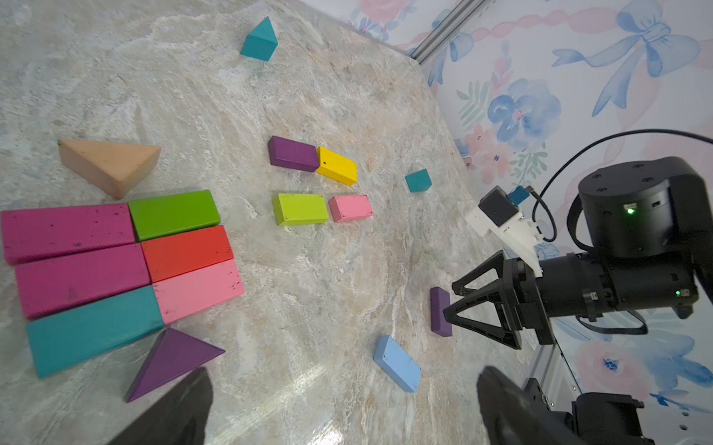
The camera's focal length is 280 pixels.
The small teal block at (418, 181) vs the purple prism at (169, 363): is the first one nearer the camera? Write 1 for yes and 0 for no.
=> 0
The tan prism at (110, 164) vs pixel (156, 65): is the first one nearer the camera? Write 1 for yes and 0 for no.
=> 1
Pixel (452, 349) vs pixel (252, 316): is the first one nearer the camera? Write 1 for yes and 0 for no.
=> 0
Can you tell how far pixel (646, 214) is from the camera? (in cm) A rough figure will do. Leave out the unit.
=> 23
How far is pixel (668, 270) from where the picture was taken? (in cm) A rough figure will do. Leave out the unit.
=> 24
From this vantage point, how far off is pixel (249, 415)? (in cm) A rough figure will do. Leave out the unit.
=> 22
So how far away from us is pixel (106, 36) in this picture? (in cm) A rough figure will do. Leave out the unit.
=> 24
